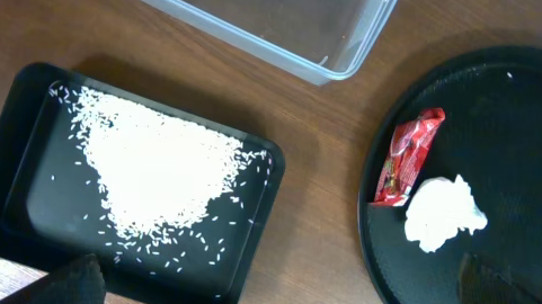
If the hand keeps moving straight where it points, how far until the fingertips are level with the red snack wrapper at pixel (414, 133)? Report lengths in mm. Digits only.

265

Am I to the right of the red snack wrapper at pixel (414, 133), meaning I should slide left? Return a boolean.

False

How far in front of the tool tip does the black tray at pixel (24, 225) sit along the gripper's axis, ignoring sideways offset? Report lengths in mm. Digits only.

225

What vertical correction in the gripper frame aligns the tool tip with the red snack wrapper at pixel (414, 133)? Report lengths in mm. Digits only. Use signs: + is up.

-81

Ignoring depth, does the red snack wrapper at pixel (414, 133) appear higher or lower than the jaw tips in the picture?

Higher

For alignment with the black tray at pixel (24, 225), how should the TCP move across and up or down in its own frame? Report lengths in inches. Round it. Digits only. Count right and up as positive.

[-10, -7]

